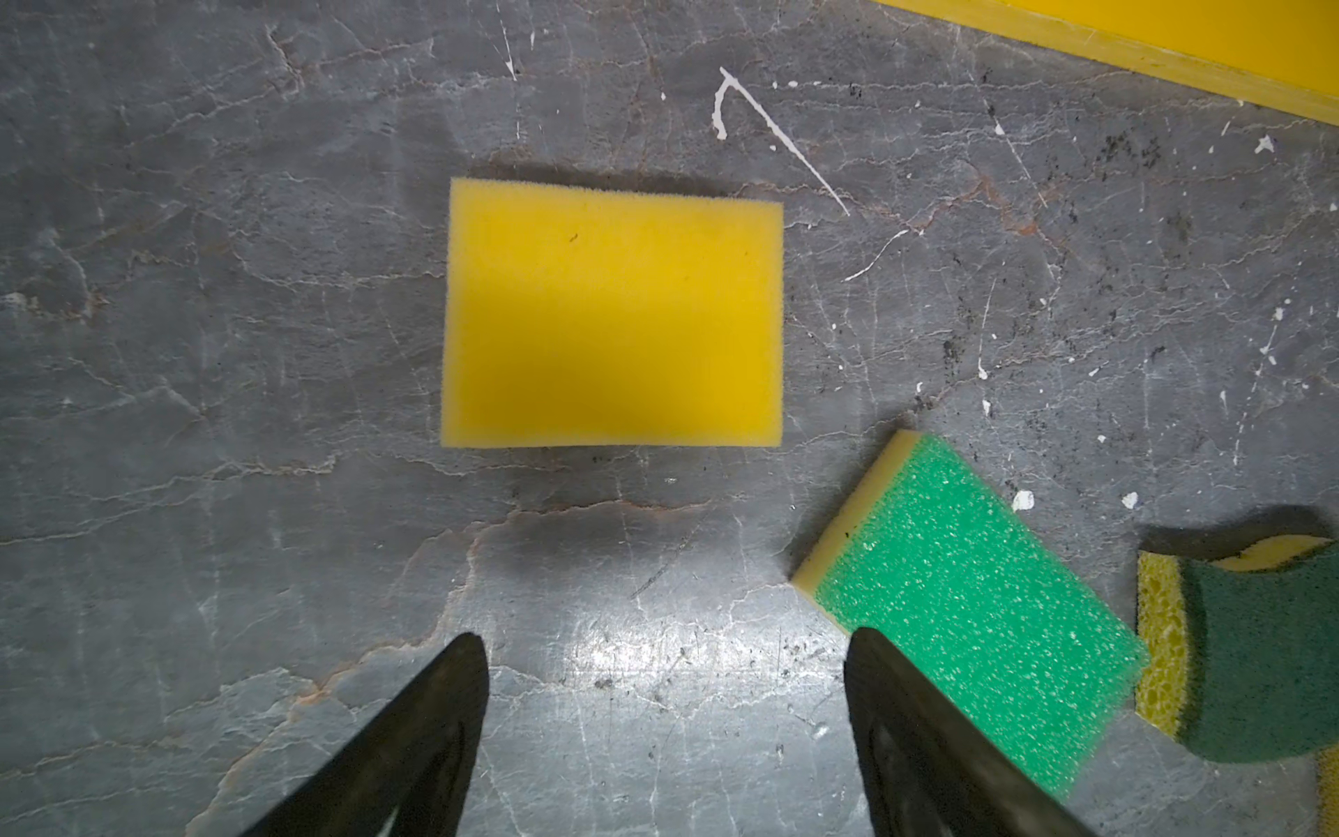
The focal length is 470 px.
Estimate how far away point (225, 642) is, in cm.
14.4
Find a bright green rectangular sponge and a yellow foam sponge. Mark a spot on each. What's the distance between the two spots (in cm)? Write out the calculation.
Bright green rectangular sponge: at (927, 565), depth ~ 15.8 cm
Yellow foam sponge: at (616, 294), depth ~ 13.6 cm
Gap across the image ~ 13.1 cm
Depth gap = 15.8 - 13.6 = 2.2 cm
Total distance = sqrt(gap across the image**2 + depth gap**2) = sqrt(13.1**2 + 2.2**2) = 13.3 cm
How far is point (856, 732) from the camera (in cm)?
9.4
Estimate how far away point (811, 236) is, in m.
0.178
